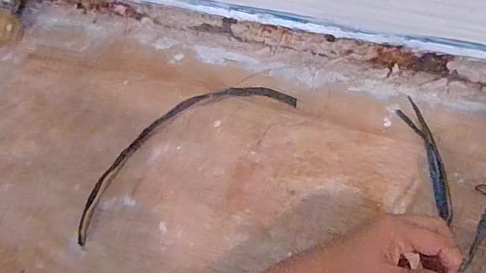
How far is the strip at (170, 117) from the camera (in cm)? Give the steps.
Endpoints: (76, 242), (296, 98)
Physical span ≈ 30.1 cm
Span in pixels = √((296 − 76)² + (242 − 98)²) = 263 px
Focal length ≈ 430 px
Distance from the camera = focal length × physical span ÷ span in pixels = 430 × 30.1 ÷ 263 = 49.2 cm
